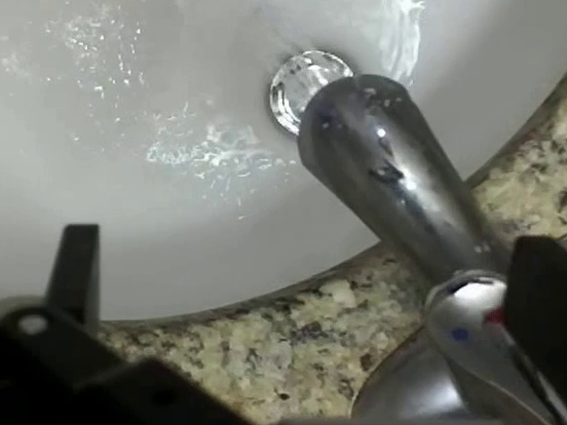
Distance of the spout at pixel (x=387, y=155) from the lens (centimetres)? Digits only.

24.8

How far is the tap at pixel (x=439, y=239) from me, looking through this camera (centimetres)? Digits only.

25.4

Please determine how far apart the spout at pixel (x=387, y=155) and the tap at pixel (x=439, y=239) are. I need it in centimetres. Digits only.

3.2

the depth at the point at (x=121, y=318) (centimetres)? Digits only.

35.3

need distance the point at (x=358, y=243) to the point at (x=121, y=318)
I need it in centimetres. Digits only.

11.6

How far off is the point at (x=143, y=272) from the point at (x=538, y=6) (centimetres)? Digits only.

21.9

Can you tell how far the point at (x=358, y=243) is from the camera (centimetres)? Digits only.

35.4

